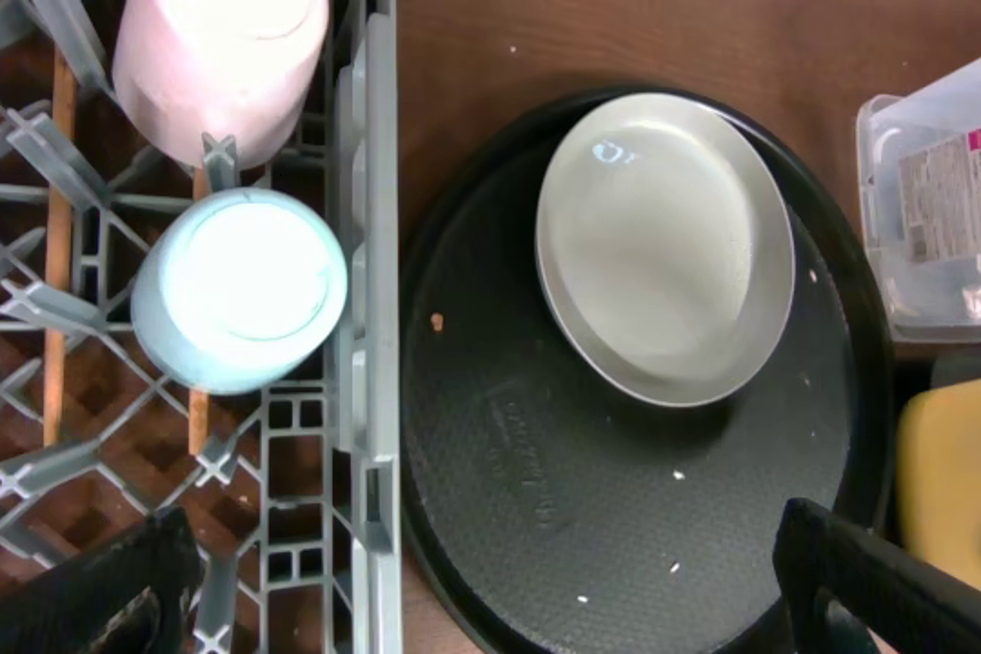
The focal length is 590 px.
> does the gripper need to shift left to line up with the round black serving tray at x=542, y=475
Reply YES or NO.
NO.
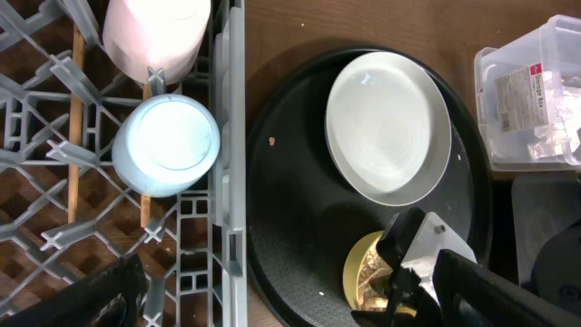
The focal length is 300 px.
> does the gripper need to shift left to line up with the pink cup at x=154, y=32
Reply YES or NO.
YES.
